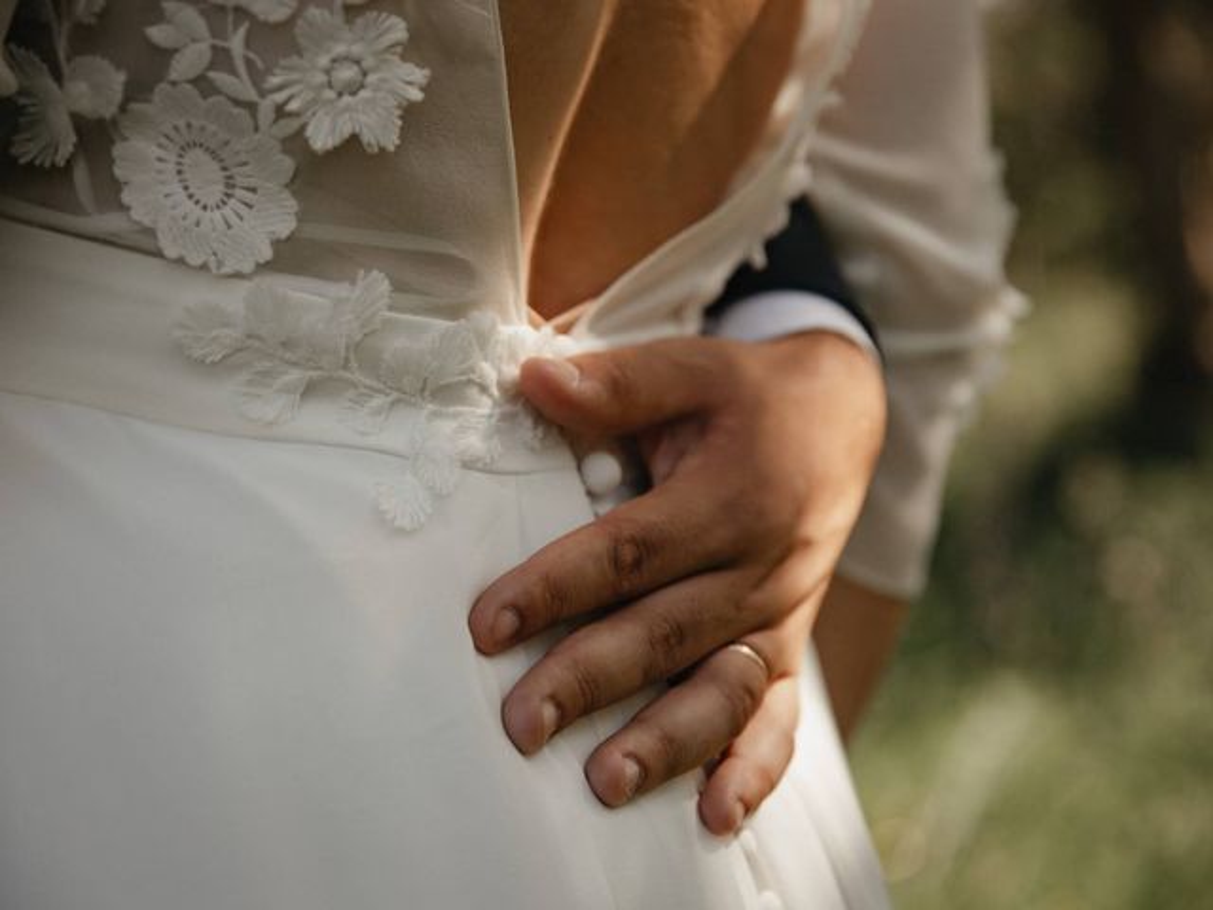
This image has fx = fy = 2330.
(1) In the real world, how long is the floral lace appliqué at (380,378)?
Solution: 13.5 cm
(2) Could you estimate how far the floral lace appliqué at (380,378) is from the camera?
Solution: 83.0 cm
